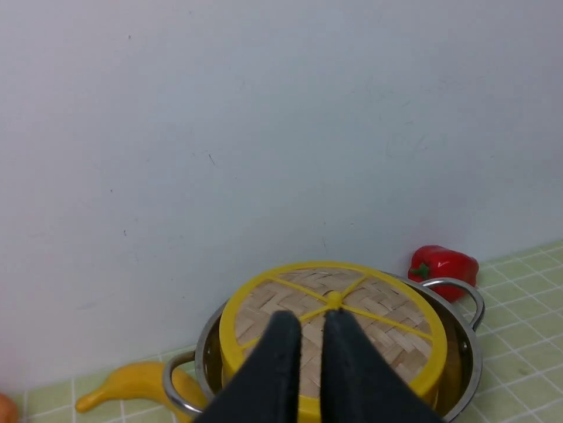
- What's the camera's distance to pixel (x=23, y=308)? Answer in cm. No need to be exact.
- around 57 cm
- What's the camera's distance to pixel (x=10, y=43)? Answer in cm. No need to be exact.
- around 47 cm
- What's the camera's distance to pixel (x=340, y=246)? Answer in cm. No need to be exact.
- around 69 cm
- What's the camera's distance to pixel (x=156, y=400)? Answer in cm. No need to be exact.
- around 57 cm
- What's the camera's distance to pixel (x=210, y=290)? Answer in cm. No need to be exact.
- around 64 cm
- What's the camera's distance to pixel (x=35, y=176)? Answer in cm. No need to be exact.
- around 52 cm
